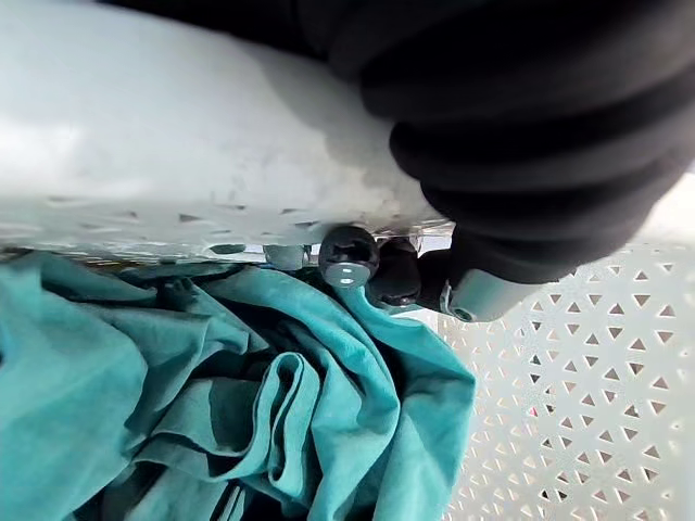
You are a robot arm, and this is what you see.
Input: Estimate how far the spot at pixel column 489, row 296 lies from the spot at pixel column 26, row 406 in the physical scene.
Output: 12.2 cm.
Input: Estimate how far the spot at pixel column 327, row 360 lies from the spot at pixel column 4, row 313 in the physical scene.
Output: 9.7 cm.
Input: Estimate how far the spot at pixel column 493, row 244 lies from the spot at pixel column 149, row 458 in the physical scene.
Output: 12.0 cm.
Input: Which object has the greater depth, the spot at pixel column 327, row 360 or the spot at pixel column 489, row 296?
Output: The spot at pixel column 327, row 360.
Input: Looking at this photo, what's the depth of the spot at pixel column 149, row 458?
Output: 10.5 cm.
